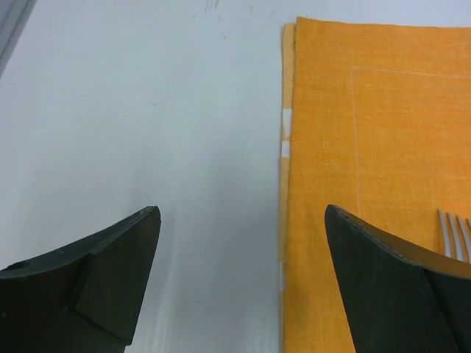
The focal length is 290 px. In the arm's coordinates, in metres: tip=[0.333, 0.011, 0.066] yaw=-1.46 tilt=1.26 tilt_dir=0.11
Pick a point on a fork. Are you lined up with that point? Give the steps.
Fork: at (457, 239)
Where the gripper would land if it went straight down: (242, 231)
Offset right in the picture ≈ 0.138 m
Offset up in the picture ≈ -0.006 m
Picture right, in the arm's axes = (cos(yaw), sin(yaw)) = (cos(-1.46), sin(-1.46)) = (0.111, -0.994)
Picture up, in the arm's axes = (-sin(yaw), cos(yaw)) = (0.994, 0.111)
Move = offset right * picture right + offset up * picture up = 0.138 * (0.111, -0.994) + (-0.006) * (0.994, 0.111) = (0.009, -0.138) m
Target = tip + move = (0.333, 0.011) + (0.009, -0.138) = (0.342, -0.127) m
Length of the move = sqrt(0.009^2 + (-0.138)^2) = 0.138 m
Lined up (within 0.02 m)? 0.138 >= 0.02, so no
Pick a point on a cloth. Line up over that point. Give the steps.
Cloth: at (381, 141)
Where the gripper would land if it went straight down: (242, 231)
Offset right in the picture ≈ 0.103 m
Offset up in the picture ≈ 0.066 m
Picture right, in the arm's axes = (cos(yaw), sin(yaw)) = (cos(-1.46), sin(-1.46)) = (0.111, -0.994)
Picture up, in the arm's axes = (-sin(yaw), cos(yaw)) = (0.994, 0.111)
Move = offset right * picture right + offset up * picture up = 0.103 * (0.111, -0.994) + 0.066 * (0.994, 0.111) = (0.077, -0.095) m
Target = tip + move = (0.333, 0.011) + (0.077, -0.095) = (0.410, -0.084) m
Length of the move = sqrt(0.077^2 + (-0.095)^2) = 0.122 m
Lined up already (within 0.02 m)? 0.122 >= 0.02, so no
